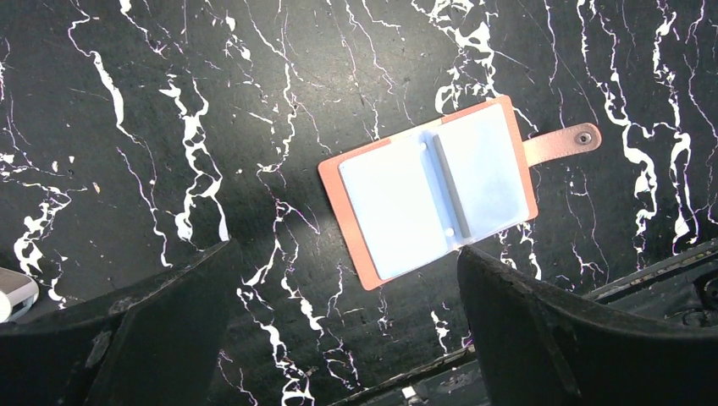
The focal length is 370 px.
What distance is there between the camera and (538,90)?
289mm

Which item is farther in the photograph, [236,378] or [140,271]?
[236,378]

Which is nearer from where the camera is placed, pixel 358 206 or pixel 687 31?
pixel 358 206

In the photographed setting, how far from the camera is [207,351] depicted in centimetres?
11.8

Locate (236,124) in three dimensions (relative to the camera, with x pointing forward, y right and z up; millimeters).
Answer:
(260, -82, 58)

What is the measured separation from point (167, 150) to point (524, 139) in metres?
0.27

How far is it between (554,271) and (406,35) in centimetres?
23.4

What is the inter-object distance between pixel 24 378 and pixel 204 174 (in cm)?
22.1

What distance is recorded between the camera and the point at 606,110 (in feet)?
0.99

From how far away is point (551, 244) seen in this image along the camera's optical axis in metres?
0.31

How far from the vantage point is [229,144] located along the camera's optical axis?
10.28 inches

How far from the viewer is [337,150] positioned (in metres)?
0.27

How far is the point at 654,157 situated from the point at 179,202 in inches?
15.50

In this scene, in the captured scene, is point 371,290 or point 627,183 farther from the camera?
point 627,183

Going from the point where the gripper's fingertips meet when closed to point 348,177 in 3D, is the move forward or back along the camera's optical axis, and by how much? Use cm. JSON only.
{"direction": "forward", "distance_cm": 11.5}

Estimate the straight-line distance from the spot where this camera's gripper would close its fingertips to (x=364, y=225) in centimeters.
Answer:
12.3

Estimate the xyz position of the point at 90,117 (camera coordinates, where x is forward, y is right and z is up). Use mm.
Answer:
(245, -177, 61)

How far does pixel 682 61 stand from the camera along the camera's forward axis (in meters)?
0.30

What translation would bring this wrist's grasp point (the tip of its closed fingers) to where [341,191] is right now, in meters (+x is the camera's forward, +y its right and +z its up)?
(0.119, -0.005, 0.029)

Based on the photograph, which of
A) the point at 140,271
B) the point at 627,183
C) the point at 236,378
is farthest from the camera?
the point at 627,183

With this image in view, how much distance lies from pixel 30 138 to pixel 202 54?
0.13 metres

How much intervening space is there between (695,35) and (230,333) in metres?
0.45

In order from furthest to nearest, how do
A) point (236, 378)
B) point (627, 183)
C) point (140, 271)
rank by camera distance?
1. point (627, 183)
2. point (236, 378)
3. point (140, 271)

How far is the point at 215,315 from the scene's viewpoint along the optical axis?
123mm

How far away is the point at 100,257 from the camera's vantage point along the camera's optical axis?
26.0 centimetres

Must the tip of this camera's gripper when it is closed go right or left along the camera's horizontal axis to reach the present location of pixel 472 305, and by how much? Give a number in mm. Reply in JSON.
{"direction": "right", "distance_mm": 45}

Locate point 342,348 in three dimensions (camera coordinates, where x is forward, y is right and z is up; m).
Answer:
(0.300, -0.008, -0.116)
